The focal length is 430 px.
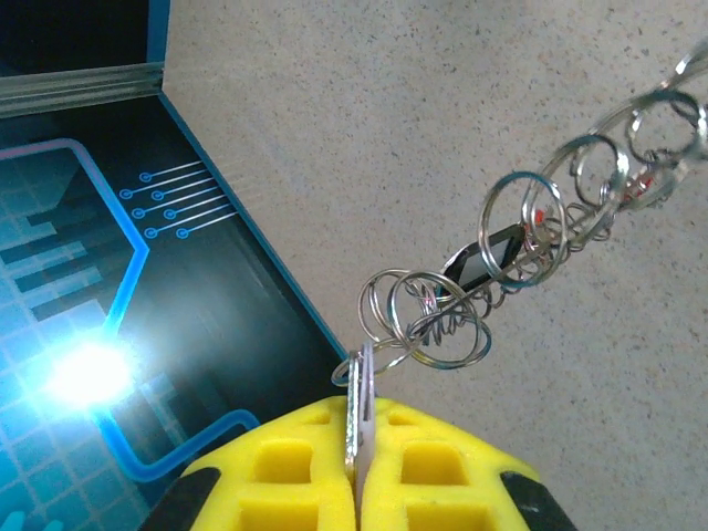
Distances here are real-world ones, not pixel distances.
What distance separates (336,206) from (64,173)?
410mm

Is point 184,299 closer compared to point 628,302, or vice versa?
point 628,302

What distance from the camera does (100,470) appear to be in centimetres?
46.8

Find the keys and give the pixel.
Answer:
(487, 260)

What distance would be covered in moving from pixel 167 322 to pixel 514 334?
1.425 ft

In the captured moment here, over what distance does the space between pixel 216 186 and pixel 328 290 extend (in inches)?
10.91

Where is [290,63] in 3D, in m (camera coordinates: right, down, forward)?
(-0.068, -0.216, 0.459)

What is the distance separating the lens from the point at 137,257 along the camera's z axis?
1.953ft

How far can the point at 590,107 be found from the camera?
0.913 feet

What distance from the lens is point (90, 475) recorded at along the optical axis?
0.463m

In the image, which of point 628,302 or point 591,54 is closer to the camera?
point 591,54

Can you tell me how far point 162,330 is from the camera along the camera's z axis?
1.852ft

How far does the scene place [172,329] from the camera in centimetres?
57.1

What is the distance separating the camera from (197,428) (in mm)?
527

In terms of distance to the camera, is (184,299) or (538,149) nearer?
(538,149)

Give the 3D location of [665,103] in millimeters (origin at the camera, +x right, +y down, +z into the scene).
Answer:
(184, -96, 252)

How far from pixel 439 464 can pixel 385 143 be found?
1.220ft

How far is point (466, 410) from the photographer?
0.479 m
